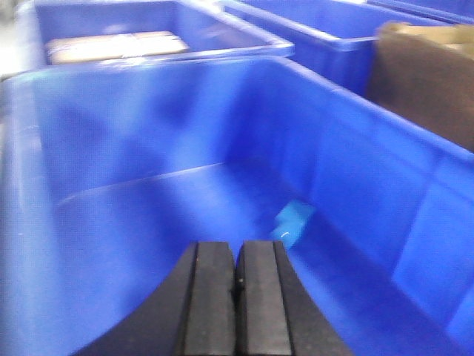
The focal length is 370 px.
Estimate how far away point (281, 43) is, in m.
0.533
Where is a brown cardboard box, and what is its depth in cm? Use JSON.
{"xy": [426, 81], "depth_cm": 51.4}
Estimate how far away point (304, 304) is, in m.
0.085
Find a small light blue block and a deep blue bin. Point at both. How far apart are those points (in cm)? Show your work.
Small light blue block: at (294, 220), depth ≈ 42.1 cm
Deep blue bin: at (386, 163), depth ≈ 35.4 cm
Offset in the image plane ≈ 10.0 cm
Depth offset = 42.1 - 35.4 = 6.7 cm
Distance = sqrt(offset in the image plane^2 + depth offset^2) = sqrt(10.0^2 + 6.7^2) = 12.0 cm
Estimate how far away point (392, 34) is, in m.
0.567
